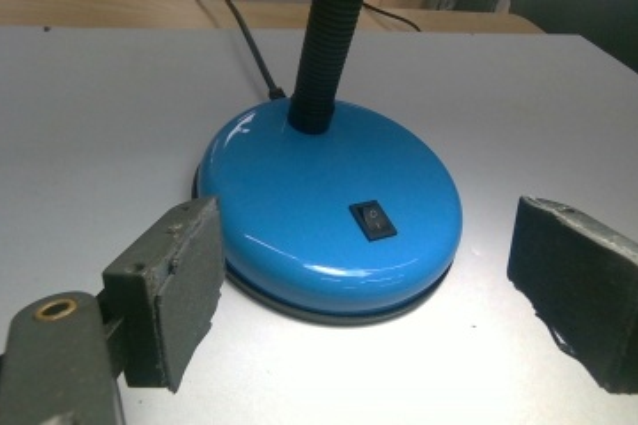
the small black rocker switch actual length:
2.0 centimeters
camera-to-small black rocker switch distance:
17.6 centimeters
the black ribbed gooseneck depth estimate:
18.3 centimeters
